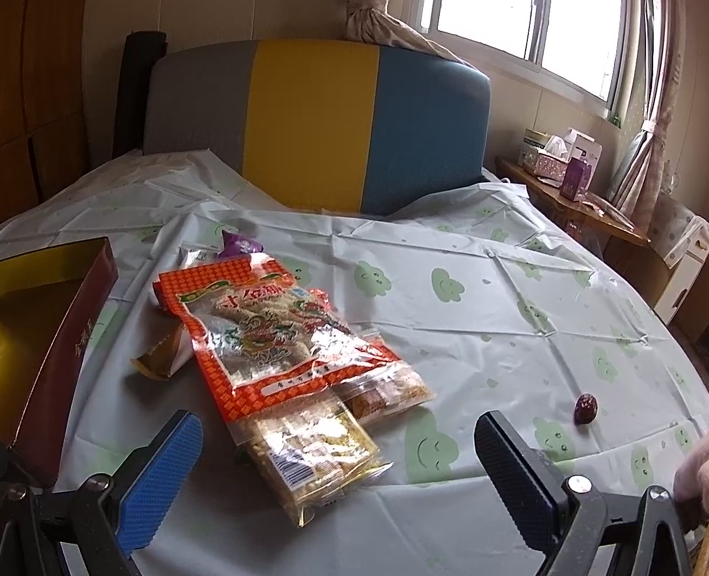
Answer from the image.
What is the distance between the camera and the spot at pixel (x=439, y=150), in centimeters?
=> Around 93.9 cm.
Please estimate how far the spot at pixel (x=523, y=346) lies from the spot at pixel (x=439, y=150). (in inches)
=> Straight line: 30.6 in.
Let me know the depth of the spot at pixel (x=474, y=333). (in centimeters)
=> It's roughly 34.3 cm from the lens.
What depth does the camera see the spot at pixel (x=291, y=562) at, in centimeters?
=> It's about 14.2 cm away.
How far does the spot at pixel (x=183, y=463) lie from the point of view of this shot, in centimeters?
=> Its depth is about 8.5 cm.
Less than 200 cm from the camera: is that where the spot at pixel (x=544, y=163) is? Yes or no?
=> Yes
